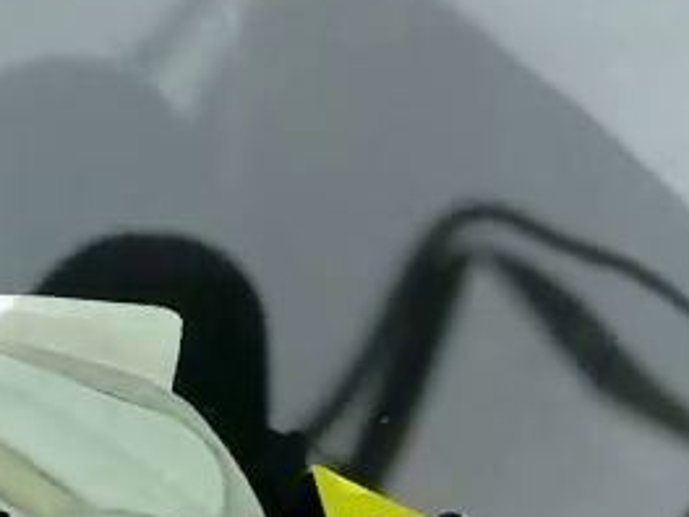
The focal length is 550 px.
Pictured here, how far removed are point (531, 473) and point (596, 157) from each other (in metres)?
0.131

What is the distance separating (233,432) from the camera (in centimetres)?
15.5

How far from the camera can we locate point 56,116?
140 mm

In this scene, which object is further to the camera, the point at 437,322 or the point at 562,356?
the point at 562,356

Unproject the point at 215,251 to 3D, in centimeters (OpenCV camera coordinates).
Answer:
(-3.7, -0.2, 15.6)

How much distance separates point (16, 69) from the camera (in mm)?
136

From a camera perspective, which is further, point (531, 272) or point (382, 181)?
point (531, 272)

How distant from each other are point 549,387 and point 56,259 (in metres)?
0.178

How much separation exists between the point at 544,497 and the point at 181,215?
175 millimetres

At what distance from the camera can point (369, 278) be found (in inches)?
6.84

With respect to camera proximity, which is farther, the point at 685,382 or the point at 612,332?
the point at 685,382

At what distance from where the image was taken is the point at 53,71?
0.460 feet

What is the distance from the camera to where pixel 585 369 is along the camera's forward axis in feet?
0.685

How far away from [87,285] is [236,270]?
4.3cm

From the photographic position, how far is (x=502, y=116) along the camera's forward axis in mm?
198

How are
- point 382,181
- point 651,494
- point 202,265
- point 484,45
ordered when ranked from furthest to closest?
point 651,494
point 484,45
point 382,181
point 202,265

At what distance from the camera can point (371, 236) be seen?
0.573 feet

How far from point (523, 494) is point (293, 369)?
0.109 metres

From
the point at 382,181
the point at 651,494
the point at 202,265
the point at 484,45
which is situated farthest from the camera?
the point at 651,494

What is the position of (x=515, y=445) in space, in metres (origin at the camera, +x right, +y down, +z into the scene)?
(0.066, 0.069, 0.194)

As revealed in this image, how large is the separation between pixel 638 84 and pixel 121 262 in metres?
0.241

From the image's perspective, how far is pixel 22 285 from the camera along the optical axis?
13.5cm

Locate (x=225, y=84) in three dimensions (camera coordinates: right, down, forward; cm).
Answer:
(-3.5, -5.3, 16.0)
